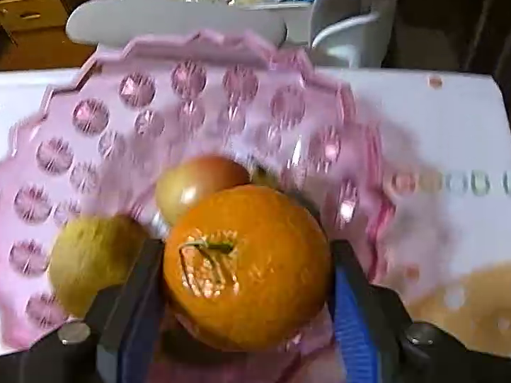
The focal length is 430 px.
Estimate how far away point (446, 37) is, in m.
0.833
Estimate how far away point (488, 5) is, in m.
0.622
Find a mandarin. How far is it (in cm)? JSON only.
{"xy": [245, 267], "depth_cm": 9.5}
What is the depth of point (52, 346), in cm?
6.8
